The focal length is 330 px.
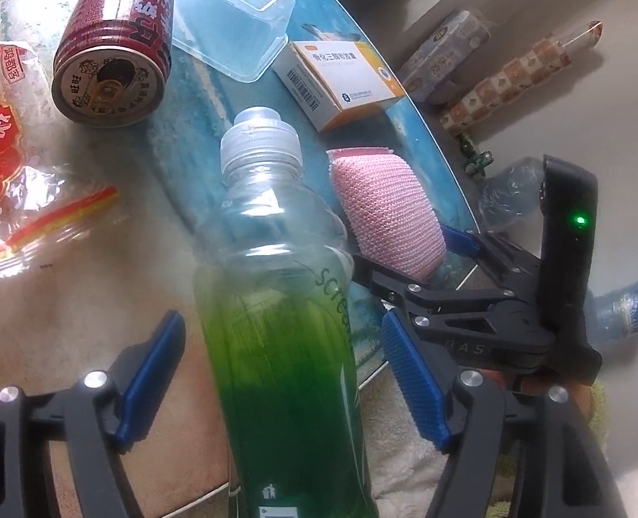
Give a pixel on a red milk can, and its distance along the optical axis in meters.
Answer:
(112, 47), 0.095 meters

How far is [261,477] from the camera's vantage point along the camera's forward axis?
0.327 ft

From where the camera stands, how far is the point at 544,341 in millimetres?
129

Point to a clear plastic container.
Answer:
(230,26)

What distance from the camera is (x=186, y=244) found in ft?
0.524

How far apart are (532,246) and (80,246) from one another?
1.893 m

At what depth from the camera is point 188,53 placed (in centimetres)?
19.0

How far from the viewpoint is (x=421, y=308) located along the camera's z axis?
158mm

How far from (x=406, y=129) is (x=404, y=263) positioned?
0.189 meters

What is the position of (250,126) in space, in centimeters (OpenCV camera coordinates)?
(-3.1, -6.2, 14.2)

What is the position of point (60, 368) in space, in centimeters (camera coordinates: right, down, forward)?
(-11.2, 5.2, 10.7)

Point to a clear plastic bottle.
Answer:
[283,319]

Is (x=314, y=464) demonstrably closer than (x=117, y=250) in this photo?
Yes

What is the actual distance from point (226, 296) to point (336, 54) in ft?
0.741

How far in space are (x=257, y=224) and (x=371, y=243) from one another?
99mm

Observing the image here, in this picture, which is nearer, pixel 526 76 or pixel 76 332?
pixel 76 332

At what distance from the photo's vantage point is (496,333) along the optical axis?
13.5 centimetres

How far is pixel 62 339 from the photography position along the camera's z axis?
0.111 meters

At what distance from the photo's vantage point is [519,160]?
1313mm

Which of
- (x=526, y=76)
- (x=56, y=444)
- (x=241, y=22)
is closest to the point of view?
(x=56, y=444)
